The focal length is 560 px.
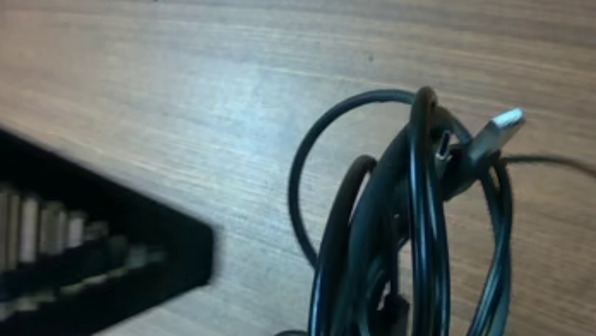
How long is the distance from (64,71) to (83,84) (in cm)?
3.0

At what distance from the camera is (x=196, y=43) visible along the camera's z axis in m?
0.439

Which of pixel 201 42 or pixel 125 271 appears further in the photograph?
pixel 201 42

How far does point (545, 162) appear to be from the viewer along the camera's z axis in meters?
0.308

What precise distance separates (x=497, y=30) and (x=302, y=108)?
5.30 inches

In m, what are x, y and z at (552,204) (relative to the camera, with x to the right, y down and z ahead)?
(0.140, 0.020, 0.300)

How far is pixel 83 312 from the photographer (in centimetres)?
12.1

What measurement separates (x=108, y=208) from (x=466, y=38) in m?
0.283

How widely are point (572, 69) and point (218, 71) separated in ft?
0.797

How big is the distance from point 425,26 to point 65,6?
337mm

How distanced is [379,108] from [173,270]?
0.246 m

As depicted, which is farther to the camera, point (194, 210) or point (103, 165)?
point (103, 165)

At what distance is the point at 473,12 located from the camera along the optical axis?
351 mm

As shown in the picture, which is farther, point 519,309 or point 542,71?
point 542,71

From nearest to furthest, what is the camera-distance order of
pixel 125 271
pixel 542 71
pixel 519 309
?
pixel 125 271 → pixel 519 309 → pixel 542 71

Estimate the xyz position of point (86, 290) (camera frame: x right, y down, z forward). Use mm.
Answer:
(-46, 27, 121)

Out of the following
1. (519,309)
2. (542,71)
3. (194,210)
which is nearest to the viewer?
(519,309)

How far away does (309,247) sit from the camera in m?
0.352

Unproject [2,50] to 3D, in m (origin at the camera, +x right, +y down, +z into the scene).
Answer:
(-0.280, -0.111, 0.539)

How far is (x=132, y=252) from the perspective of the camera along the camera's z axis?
0.130 metres

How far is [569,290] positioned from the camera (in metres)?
0.285

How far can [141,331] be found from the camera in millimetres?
388

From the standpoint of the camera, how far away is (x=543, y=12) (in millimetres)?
332
